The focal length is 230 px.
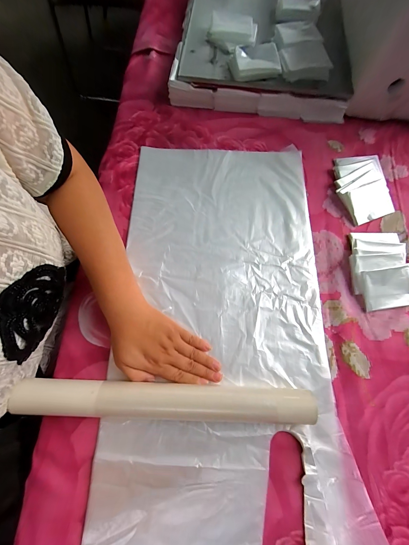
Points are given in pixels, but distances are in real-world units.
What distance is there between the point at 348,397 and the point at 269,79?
1.802 feet

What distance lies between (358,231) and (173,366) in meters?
0.374

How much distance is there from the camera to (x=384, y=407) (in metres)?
0.314

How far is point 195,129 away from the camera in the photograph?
0.442 m

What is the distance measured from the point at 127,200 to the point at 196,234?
0.442ft

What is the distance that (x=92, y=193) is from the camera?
0.975 feet

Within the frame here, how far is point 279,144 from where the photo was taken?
436 millimetres

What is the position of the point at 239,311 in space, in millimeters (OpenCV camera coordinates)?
(53, 58, 347)

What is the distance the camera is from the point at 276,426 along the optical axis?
30.0cm

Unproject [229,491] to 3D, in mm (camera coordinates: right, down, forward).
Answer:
(30, 260, 275)

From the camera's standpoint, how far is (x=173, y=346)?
310 millimetres

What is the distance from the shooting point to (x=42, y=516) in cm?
26.4

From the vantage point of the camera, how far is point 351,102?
0.431 m

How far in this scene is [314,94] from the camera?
422 millimetres

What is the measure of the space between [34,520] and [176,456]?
0.169 meters

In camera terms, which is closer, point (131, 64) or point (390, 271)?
point (390, 271)

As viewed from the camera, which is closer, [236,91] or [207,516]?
[207,516]

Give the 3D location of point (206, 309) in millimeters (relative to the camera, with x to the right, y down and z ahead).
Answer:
(3, 55, 347)

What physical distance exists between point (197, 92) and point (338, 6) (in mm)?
432

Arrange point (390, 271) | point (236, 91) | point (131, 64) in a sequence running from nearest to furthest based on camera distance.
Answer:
point (390, 271) → point (236, 91) → point (131, 64)

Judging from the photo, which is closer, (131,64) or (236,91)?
(236,91)

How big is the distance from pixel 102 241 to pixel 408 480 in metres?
0.484

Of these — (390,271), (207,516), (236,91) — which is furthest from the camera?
(236,91)
